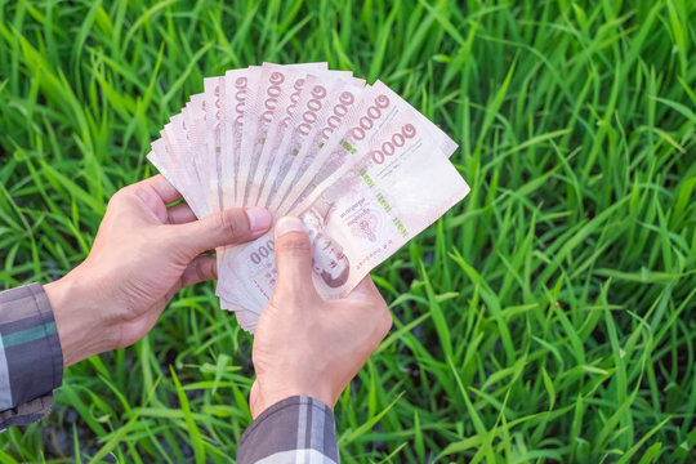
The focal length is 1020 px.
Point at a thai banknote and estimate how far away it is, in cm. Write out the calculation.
Pixel: (362, 212)
Edges: (223, 297), (442, 152)
Size in the image = sqrt((442 - 223)^2 + (297 - 152)^2) = 263 px
True size: about 15.5 cm
Depth = focal length * true size / size in the image = 1020 * 15.5 / 263 = 60.1 cm
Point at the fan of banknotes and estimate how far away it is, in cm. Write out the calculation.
Pixel: (308, 172)
Edges: (151, 154), (468, 190)
Size in the image = sqrt((468 - 151)^2 + (190 - 154)^2) = 319 px
True size: about 19.1 cm
Depth = focal length * true size / size in the image = 1020 * 19.1 / 319 = 61.1 cm
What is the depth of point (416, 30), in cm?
77.4
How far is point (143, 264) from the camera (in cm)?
58.7
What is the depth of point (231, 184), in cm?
61.0
